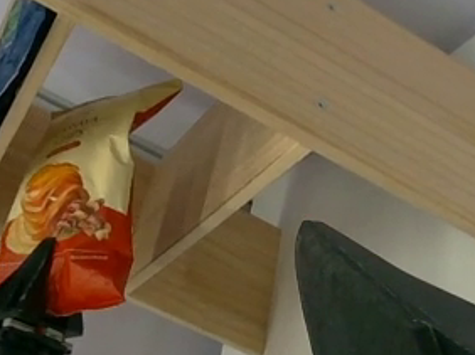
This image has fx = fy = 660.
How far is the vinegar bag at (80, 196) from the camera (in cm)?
67.5
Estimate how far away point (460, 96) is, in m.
0.637
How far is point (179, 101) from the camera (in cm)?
94.3
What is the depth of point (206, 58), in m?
0.504
